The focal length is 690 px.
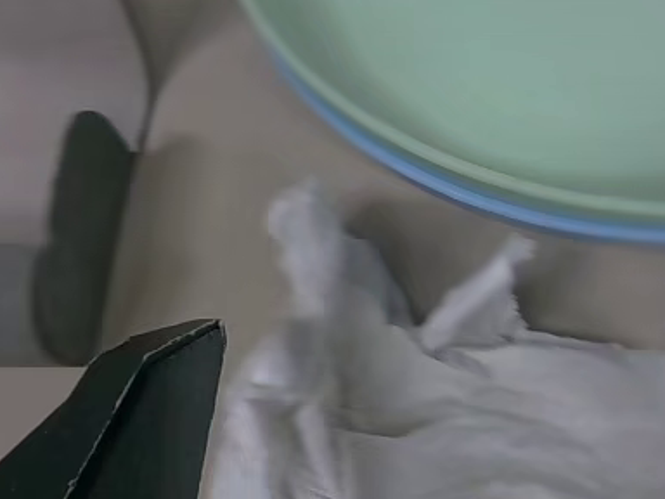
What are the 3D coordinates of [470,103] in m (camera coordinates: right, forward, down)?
(0.035, 0.173, -0.037)

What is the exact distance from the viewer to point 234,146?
0.182 meters

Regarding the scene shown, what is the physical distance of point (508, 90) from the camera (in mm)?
174

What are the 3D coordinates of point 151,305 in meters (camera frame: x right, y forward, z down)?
(-0.043, 0.164, 0.013)

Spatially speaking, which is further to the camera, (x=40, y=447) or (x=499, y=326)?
(x=499, y=326)

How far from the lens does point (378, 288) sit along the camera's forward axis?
157 mm

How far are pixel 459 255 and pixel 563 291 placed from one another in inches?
1.00

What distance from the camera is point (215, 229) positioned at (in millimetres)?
171

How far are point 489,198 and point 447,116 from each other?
0.035m

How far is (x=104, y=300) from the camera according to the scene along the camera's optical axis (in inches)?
6.54

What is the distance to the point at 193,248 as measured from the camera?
0.169 metres

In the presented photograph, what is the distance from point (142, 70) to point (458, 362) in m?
0.119

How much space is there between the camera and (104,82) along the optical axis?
19.3cm

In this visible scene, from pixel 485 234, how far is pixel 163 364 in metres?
0.103

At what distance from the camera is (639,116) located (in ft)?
0.546
